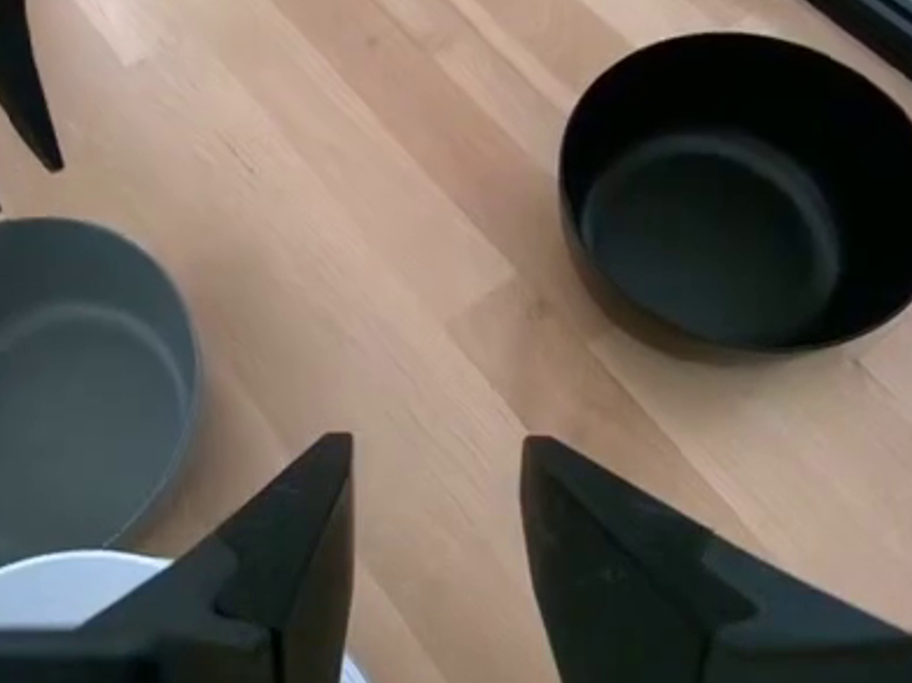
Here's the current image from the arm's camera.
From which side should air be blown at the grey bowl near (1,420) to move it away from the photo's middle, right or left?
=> right
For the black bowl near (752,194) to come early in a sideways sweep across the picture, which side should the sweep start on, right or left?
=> right
